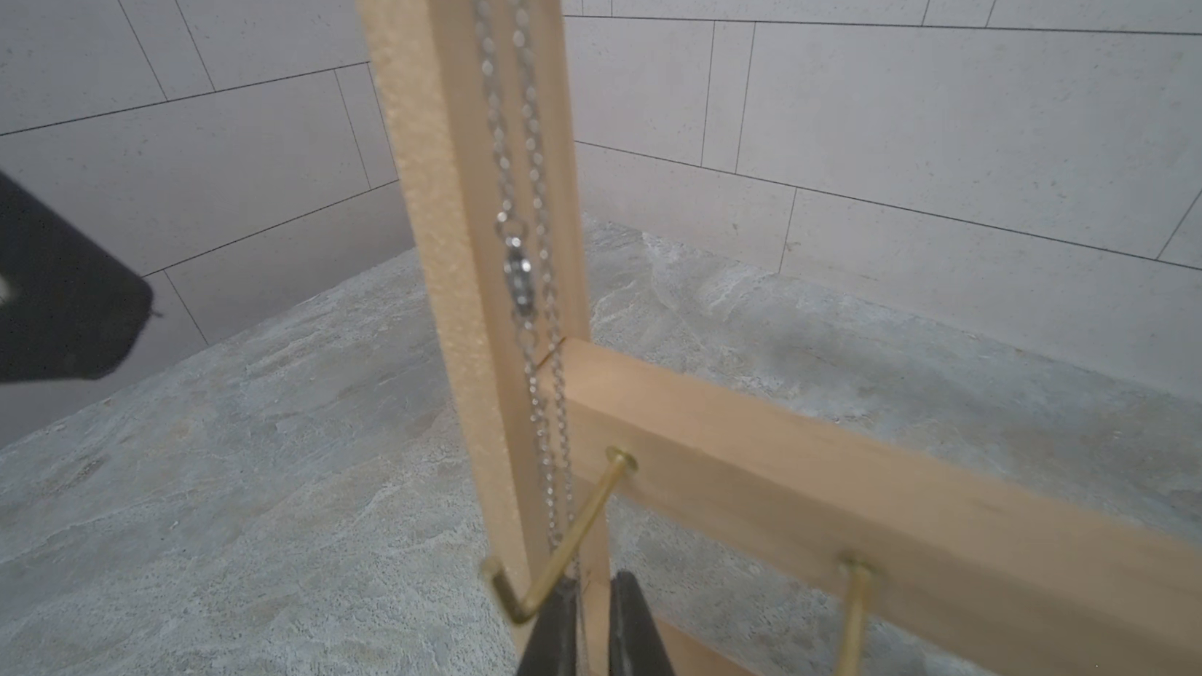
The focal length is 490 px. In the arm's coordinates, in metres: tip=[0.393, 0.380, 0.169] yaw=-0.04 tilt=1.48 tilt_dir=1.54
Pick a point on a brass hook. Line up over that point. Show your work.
Brass hook: at (521, 609)
Going straight down, the gripper lands at: (592, 595)
Offset right in the image ≈ -0.010 m
Offset up in the image ≈ -0.011 m
Image right, in the arm's axes = (cos(yaw), sin(yaw)) = (cos(-0.04), sin(-0.04)) = (0.999, -0.040)
Image up, in the arm's axes = (-sin(yaw), cos(yaw)) = (0.040, 0.999)
Move = offset right × image right + offset up × image up = -0.010 × (0.999, -0.040) + (-0.011) × (0.040, 0.999) = (-0.010, -0.011) m
Goal = tip + move = (0.393, 0.380) + (-0.010, -0.011) = (0.383, 0.369) m
Distance to move = √((-0.010)² + (-0.011)²) = 0.015 m
Lined up to begin with (within 0.02 m)? 0.015 < 0.02, so yes
